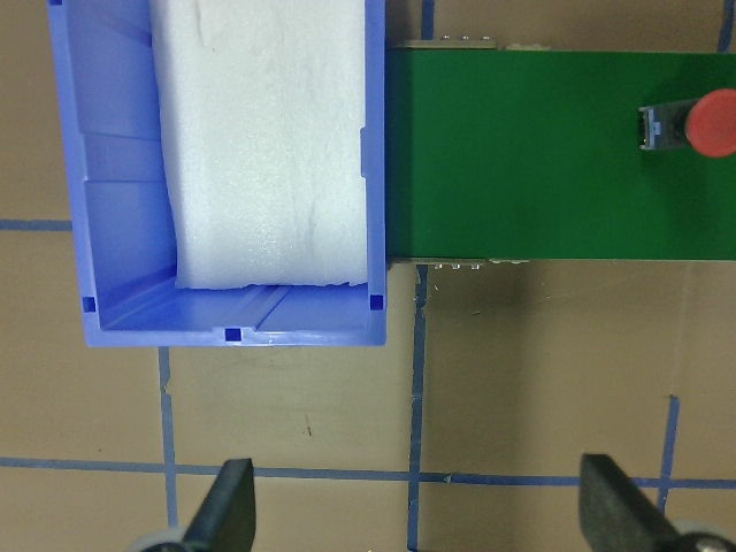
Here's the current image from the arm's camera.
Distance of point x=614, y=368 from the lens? 493 mm, roughly.
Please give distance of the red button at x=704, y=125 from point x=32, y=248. 540 mm
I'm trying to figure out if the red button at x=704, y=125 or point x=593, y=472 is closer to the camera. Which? Point x=593, y=472, I think.
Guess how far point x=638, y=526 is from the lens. Depth: 112 mm.
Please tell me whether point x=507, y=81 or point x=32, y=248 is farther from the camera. Point x=32, y=248 sits farther back.
